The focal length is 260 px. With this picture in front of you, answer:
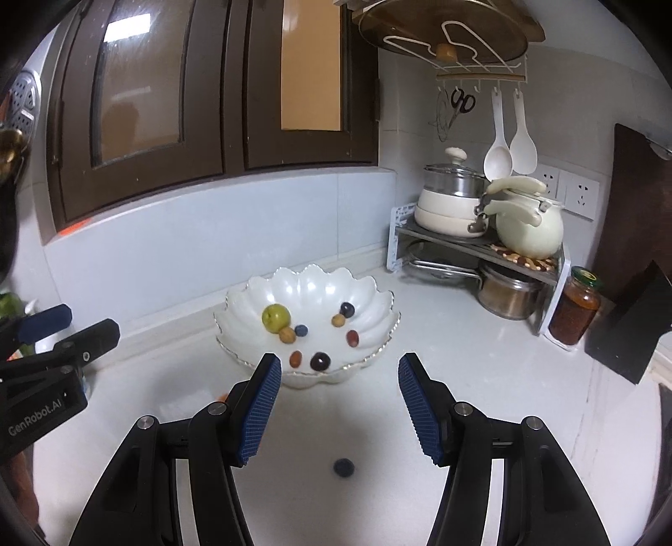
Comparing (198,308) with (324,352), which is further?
(198,308)

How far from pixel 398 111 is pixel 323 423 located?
66.8 centimetres

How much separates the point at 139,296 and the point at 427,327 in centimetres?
51.9

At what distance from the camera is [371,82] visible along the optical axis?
50.6cm

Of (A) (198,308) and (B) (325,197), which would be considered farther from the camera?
(B) (325,197)

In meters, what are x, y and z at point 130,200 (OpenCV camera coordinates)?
(-0.369, -0.157, 0.326)

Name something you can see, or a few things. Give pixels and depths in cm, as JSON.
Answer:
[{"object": "bowl", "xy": [377, 332], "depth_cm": 39.5}, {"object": "loose blueberry", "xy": [343, 466], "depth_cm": 22.5}]

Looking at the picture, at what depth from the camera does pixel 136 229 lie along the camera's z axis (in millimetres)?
307

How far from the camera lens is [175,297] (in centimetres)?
39.5

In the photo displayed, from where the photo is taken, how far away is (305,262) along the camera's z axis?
21.40 inches

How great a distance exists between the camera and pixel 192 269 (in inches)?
15.65

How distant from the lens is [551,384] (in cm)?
30.0

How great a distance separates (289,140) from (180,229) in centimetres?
28.4

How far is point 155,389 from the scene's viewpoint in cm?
30.3

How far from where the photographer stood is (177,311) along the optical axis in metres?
0.40

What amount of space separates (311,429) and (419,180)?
65.9 centimetres

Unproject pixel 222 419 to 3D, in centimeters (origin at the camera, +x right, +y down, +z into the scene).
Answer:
(-3.7, 4.1, 6.9)

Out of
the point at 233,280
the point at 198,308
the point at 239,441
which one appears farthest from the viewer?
the point at 233,280
